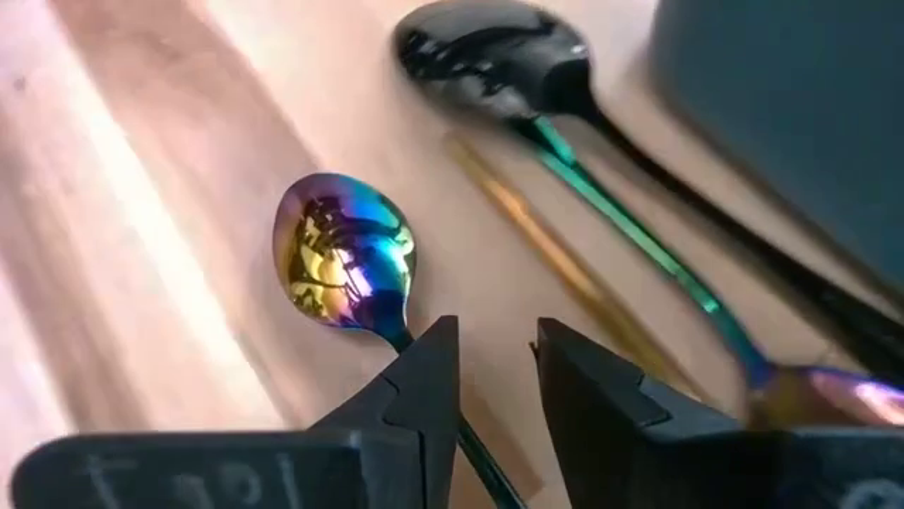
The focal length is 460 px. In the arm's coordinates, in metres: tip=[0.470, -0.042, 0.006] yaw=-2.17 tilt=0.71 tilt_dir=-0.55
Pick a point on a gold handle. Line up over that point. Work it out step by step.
Gold handle: at (550, 255)
Going straight down, the gripper lands at: (503, 339)
Error right in the image ≈ 0.012 m
Error up in the image ≈ 0.023 m
Image right, in the arm's axes = (cos(yaw), sin(yaw)) = (cos(-2.17), sin(-2.17)) = (-0.564, -0.826)
Image up, in the arm's axes = (-sin(yaw), cos(yaw)) = (0.826, -0.564)
Move = error right × image right + error up × image up = 0.012 × (-0.564, -0.826) + 0.023 × (0.826, -0.564) = (0.012, -0.023) m
New position = tip + move = (0.470, -0.042) + (0.012, -0.023) = (0.482, -0.065) m
Length of the move = √(0.012² + (-0.023)²) = 0.026 m
Already lined up (within 0.02 m)? 0.026 ≥ 0.02, so no
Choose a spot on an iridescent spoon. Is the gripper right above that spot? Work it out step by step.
Iridescent spoon: at (343, 269)
Going straight down, the gripper lands at: (503, 339)
Error right in the image ≈ -0.038 m
Error up in the image ≈ 0.013 m
Image right, in the arm's axes = (cos(yaw), sin(yaw)) = (cos(-2.17), sin(-2.17)) = (-0.564, -0.826)
Image up, in the arm's axes = (-sin(yaw), cos(yaw)) = (0.826, -0.564)
Move = error right × image right + error up × image up = -0.038 × (-0.564, -0.826) + 0.013 × (0.826, -0.564) = (0.032, 0.024) m
New position = tip + move = (0.470, -0.042) + (0.032, 0.024) = (0.502, -0.018) m
Length of the move = √(0.032² + 0.024²) = 0.040 m
Lined up (within 0.02 m)? 0.040 ≥ 0.02, so no
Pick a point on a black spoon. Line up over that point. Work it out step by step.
Black spoon: at (486, 51)
Going straight down, the gripper lands at: (503, 339)
Error right in the image ≈ -0.003 m
Error up in the image ≈ 0.081 m
Image right, in the arm's axes = (cos(yaw), sin(yaw)) = (cos(-2.17), sin(-2.17)) = (-0.564, -0.826)
Image up, in the arm's axes = (-sin(yaw), cos(yaw)) = (0.826, -0.564)
Move = error right × image right + error up × image up = -0.003 × (-0.564, -0.826) + 0.081 × (0.826, -0.564) = (0.069, -0.043) m
New position = tip + move = (0.470, -0.042) + (0.069, -0.043) = (0.539, -0.085) m
Length of the move = √(0.069² + (-0.043)²) = 0.081 m
Already lined up (within 0.02 m)? 0.081 ≥ 0.02, so no
